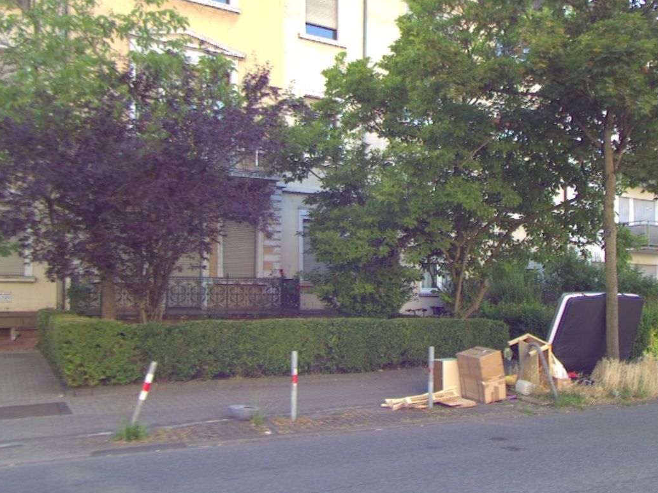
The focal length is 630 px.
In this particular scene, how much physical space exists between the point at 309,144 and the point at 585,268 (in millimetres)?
12940

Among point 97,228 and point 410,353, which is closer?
point 97,228

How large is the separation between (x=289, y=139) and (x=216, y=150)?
8.25 ft

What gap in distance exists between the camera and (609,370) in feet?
34.6

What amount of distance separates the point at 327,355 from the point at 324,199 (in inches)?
200

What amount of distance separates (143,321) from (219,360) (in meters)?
1.44

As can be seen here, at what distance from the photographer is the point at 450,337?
43.5 ft

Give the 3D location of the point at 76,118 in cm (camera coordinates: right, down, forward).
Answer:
(-410, -198, 1045)

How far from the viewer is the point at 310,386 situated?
35.3 feet

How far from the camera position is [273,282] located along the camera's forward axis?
53.6 feet

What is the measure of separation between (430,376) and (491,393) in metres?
1.01

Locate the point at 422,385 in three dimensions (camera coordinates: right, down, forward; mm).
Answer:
(1661, 2374, 11051)

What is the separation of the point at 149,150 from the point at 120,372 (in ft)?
11.7

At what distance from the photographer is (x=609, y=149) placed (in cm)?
1159

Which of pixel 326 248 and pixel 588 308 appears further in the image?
pixel 326 248

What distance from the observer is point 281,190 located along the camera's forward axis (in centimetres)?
1927

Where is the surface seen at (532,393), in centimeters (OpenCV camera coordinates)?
(334, 231, 1009)

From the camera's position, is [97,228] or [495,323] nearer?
[97,228]

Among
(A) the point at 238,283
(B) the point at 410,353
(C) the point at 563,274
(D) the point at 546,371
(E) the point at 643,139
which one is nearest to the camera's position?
(D) the point at 546,371

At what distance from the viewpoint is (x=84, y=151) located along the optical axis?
902 centimetres

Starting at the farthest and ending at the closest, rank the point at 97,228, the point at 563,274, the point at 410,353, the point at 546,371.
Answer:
the point at 563,274 > the point at 410,353 > the point at 546,371 > the point at 97,228

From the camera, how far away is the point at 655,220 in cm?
2793

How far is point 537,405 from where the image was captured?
30.4ft
